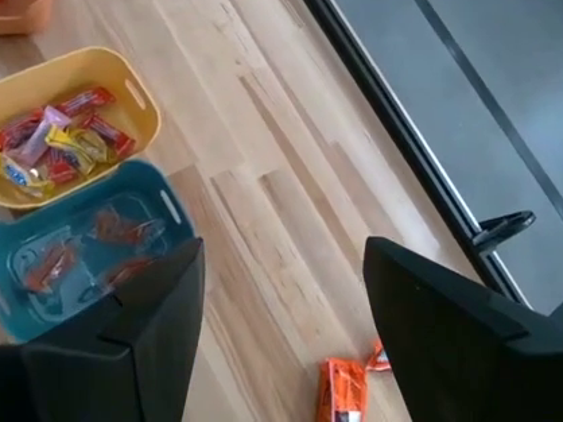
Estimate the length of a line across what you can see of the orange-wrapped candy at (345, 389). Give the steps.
Physical size ≈ 4.8 cm
Endpoints: (318, 389), (367, 389)
Size in the image = 367 - 318 = 49 px
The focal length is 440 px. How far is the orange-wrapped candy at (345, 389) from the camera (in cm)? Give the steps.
Distance from the camera = focal length * physical size / size in the image = 440 * 4.8 / 49 = 43.1 cm
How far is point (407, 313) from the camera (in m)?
0.083
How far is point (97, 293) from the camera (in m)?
0.380
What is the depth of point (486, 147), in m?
1.867
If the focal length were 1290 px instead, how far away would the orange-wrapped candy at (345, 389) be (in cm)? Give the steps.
Distance from the camera = focal length * physical size / size in the image = 1290 * 4.8 / 49 = 126.4 cm
